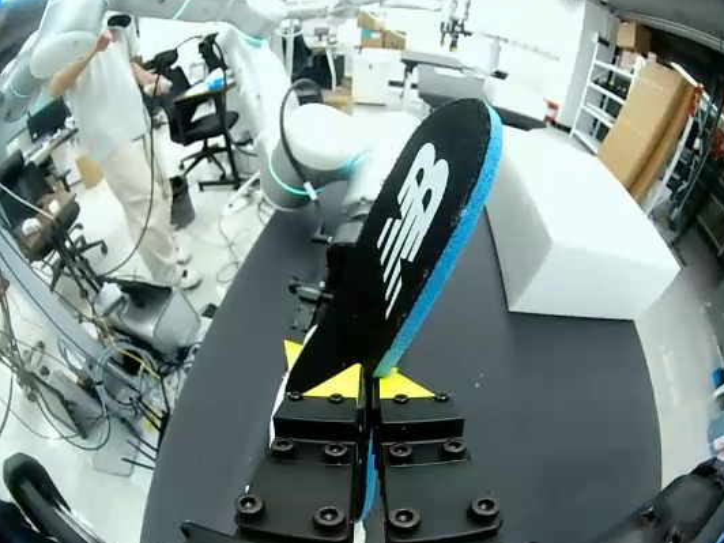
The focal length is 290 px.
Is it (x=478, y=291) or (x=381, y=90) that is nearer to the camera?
(x=478, y=291)

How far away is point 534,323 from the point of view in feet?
1.185

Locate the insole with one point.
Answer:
(403, 256)

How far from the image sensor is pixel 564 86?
298.4 centimetres

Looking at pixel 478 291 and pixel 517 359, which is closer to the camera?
pixel 517 359

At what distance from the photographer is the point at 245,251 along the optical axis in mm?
1500

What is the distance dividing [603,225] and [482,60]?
3.910m

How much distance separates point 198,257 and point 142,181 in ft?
2.158

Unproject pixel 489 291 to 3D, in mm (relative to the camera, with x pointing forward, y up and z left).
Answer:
(398, -31, -188)

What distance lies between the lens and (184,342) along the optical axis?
95.7 centimetres

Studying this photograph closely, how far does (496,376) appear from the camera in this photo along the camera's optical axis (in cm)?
31.1

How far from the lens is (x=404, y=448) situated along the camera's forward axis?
2.67 inches

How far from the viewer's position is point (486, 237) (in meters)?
0.478

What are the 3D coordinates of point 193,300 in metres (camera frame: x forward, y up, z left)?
(1.257, -0.146, 0.835)

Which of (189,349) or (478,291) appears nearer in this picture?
(478,291)

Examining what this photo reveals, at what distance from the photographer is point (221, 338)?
13.25 inches

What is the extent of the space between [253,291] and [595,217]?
0.501 m

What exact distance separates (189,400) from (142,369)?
33.96 inches
